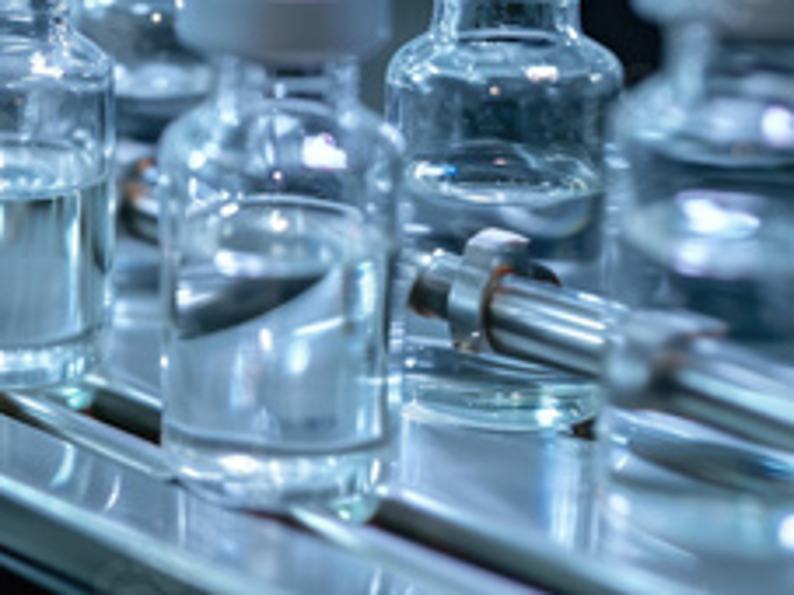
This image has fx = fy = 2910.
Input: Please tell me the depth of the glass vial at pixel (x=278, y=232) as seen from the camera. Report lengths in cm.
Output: 29.9 cm
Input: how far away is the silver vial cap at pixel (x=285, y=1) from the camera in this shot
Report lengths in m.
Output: 0.278 m
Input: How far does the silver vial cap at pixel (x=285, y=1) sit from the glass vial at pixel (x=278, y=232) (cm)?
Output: 3.1 cm
